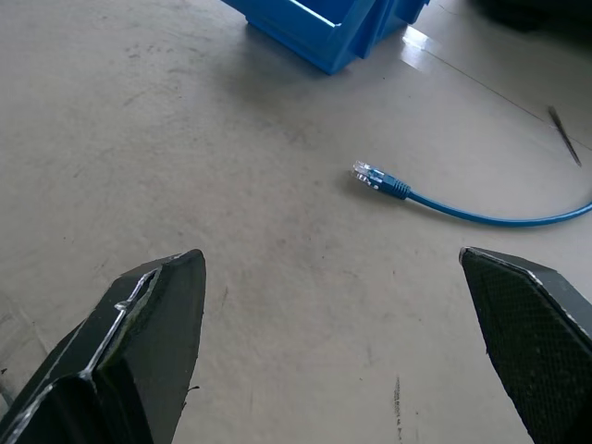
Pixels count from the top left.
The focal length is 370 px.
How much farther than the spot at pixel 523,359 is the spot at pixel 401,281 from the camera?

~119 millimeters

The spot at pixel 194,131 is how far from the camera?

~233 millimeters

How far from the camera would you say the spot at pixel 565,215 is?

~226 millimeters

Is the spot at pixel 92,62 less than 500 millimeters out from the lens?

yes

